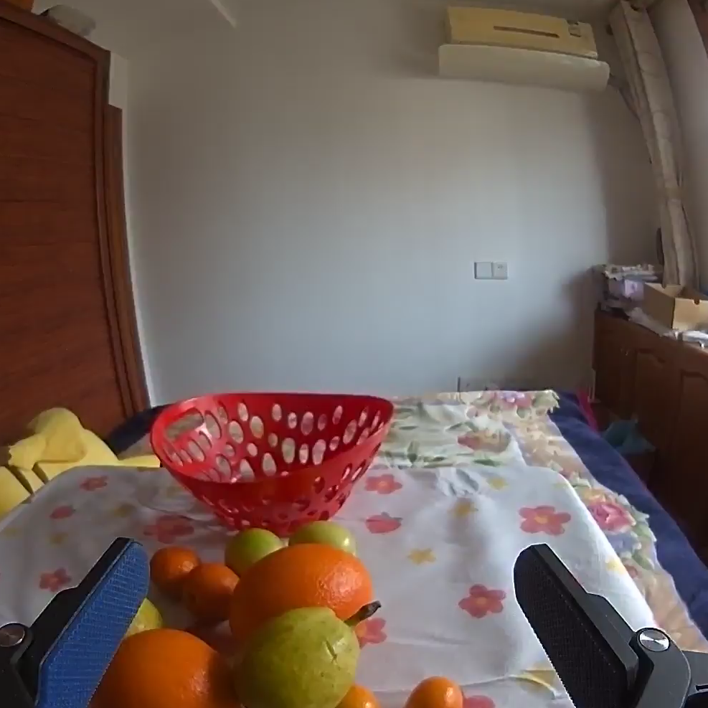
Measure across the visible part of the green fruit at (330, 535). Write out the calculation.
Actual size ~ 4.7 cm
Opposite edges: (296, 530), (354, 540)
Apparent size = sqrt((354 - 296)**2 + (540 - 530)**2) = 59 px
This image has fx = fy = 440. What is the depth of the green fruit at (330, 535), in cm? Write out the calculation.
Depth = focal length * actual size / apparent size = 440 * 4.7 / 59 = 35.1 cm
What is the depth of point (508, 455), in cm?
111.1
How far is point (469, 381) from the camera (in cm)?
225.4
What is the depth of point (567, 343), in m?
2.09
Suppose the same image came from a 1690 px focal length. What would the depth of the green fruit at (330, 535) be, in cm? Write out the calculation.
Depth = focal length * actual size / apparent size = 1690 * 4.7 / 59 = 134.6 cm
